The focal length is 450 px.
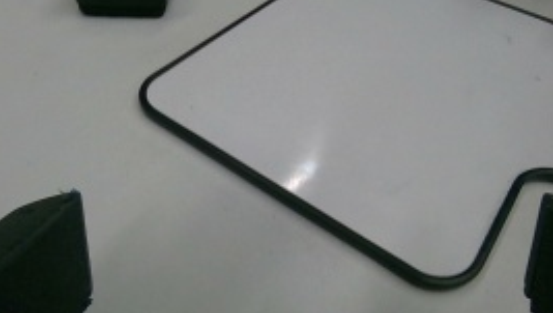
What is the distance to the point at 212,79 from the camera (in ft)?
0.73

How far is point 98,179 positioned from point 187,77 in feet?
0.23

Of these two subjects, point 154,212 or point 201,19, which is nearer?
point 154,212

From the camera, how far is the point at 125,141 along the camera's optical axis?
0.633 feet

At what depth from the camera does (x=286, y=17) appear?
0.26 metres

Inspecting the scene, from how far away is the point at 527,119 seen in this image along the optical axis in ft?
0.70

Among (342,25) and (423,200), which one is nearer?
(423,200)

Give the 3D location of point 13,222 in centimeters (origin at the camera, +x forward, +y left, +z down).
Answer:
(7.3, 4.4, 1.1)

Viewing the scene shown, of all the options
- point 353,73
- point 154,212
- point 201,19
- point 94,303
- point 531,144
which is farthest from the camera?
point 201,19

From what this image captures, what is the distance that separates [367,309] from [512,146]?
0.11 meters

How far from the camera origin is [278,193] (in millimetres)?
177

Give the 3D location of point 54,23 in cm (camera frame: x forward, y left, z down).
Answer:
(24.9, 12.2, -7.3)

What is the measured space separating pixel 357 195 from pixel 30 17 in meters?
0.21

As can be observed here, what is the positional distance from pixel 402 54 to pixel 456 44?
3.5cm

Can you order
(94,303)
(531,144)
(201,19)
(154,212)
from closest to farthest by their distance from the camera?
(94,303) < (154,212) < (531,144) < (201,19)

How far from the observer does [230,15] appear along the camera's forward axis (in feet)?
0.87

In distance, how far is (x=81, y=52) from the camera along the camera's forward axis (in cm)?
23.3

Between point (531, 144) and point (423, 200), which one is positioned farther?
point (531, 144)

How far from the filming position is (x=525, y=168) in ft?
0.63

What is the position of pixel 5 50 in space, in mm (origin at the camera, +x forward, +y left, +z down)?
(230, 140, -54)

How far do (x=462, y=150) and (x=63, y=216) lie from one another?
170 mm

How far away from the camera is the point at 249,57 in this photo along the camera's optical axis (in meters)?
0.24

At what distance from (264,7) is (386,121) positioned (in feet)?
0.37
